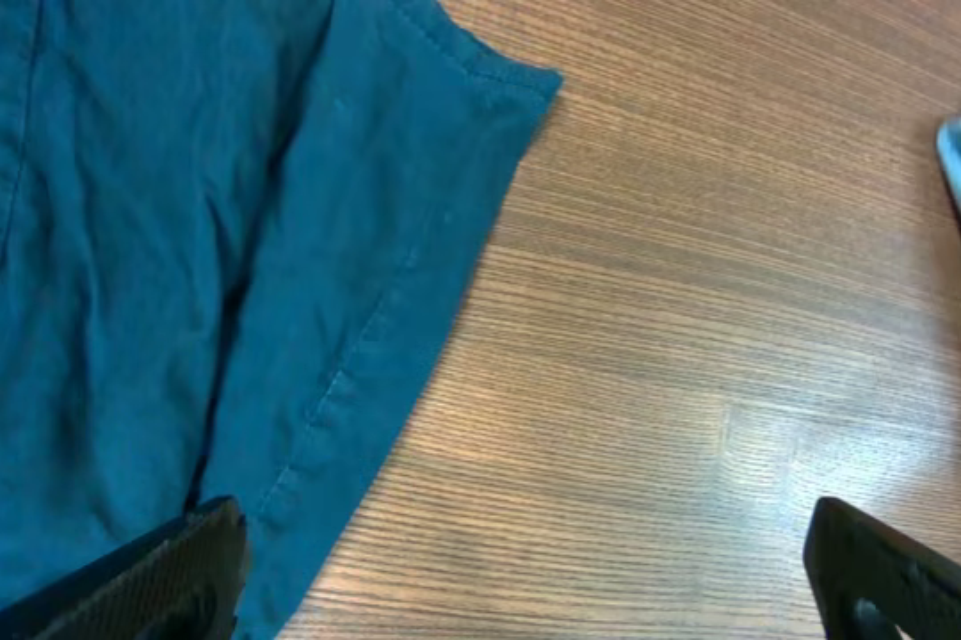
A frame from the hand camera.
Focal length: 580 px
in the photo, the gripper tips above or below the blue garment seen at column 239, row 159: below
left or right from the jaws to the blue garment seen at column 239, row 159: left
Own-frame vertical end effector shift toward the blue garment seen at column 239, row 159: up
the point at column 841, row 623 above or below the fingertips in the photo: below
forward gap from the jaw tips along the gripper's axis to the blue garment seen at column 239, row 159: 10.9cm
